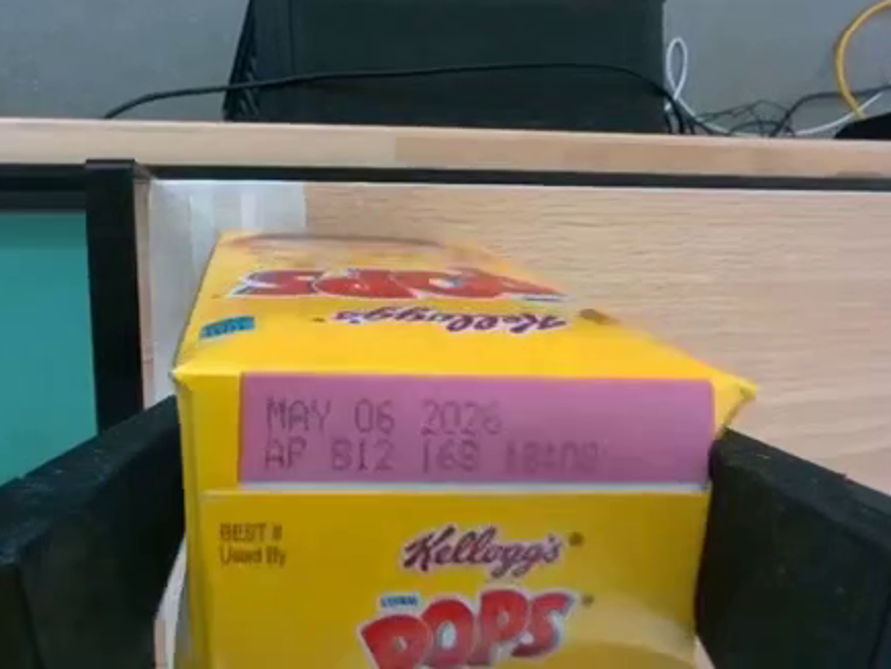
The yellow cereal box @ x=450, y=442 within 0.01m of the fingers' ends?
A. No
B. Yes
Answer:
A
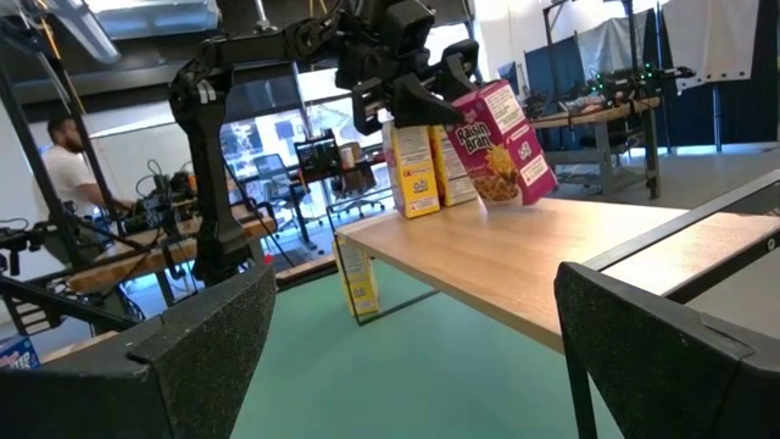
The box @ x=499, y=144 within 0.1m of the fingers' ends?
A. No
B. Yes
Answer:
A
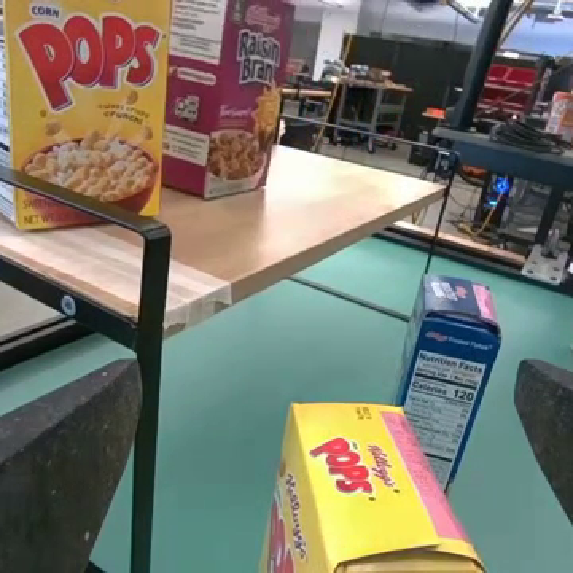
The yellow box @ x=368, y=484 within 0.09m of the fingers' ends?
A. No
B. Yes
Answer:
B
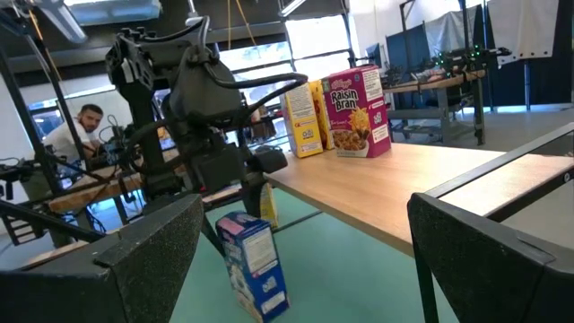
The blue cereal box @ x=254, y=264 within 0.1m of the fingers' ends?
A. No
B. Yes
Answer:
A
